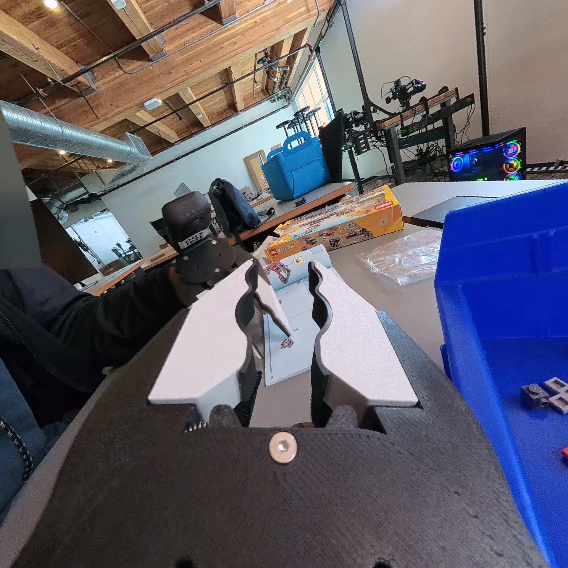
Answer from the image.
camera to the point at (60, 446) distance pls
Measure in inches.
11.1 in.
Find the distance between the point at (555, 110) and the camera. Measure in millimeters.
1908 mm.
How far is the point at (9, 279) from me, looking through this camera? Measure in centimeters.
34.4 cm.
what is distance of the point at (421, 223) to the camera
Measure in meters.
0.428 m.
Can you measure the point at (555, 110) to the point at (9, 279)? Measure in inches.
130.4 in.
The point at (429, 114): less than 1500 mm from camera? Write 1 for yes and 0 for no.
0
